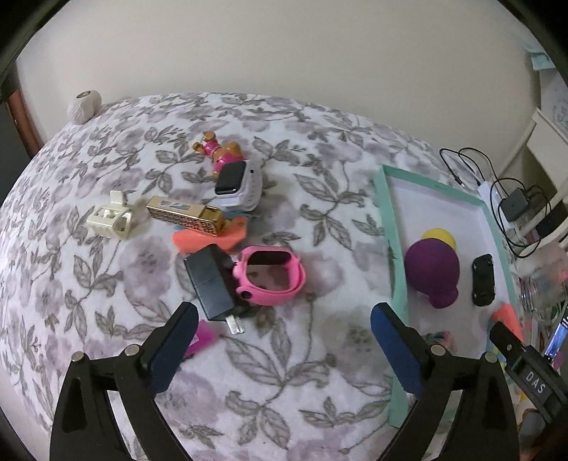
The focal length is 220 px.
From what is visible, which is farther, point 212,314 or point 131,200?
point 131,200

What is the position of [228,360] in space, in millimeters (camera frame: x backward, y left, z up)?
(-152, 43, -93)

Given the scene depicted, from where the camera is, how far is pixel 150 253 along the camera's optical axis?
0.189 meters

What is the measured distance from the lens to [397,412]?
0.397ft

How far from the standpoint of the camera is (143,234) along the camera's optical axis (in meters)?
0.198

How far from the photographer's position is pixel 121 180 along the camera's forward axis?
0.235 m

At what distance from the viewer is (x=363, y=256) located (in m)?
0.209

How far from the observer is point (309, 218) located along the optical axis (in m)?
0.226

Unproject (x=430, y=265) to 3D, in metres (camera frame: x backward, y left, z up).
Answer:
(-0.158, -0.127, -0.018)

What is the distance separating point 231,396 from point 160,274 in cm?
12.4

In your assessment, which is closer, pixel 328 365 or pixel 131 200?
pixel 328 365

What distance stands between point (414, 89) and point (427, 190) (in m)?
0.257

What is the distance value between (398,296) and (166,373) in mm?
184

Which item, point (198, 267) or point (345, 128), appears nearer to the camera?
point (198, 267)

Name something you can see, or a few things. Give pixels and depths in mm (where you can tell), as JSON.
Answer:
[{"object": "gold bar", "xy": [186, 215], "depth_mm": 168}, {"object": "cream clip", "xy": [110, 218], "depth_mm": 182}, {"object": "black plug adapter", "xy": [213, 287], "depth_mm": 143}, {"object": "grey smartwatch", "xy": [236, 184], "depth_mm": 188}, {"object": "pink watch band", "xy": [270, 277]}]

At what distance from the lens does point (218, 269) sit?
0.482 ft

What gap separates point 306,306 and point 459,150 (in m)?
0.546

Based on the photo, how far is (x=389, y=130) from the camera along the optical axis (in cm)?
35.5
